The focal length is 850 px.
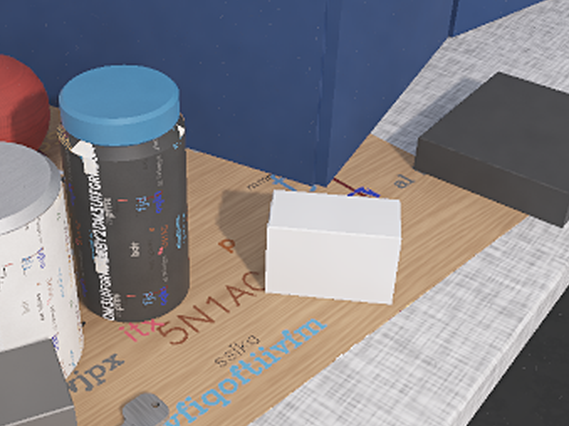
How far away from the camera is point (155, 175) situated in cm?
39.6

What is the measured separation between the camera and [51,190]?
1.192 ft

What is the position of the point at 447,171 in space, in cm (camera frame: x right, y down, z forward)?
(10.7, -2.7, 56.8)

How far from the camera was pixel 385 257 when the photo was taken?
0.455 m

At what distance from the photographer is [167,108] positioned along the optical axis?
387 millimetres

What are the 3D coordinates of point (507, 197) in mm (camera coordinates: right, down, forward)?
(141, -10, 549)

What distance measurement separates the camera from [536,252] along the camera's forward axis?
1.704 feet

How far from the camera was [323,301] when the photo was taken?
1.557ft

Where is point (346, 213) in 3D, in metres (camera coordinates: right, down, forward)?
(0.033, 0.000, 0.461)

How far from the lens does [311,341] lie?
0.449 metres

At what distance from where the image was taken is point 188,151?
591mm

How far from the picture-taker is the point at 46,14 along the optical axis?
587mm
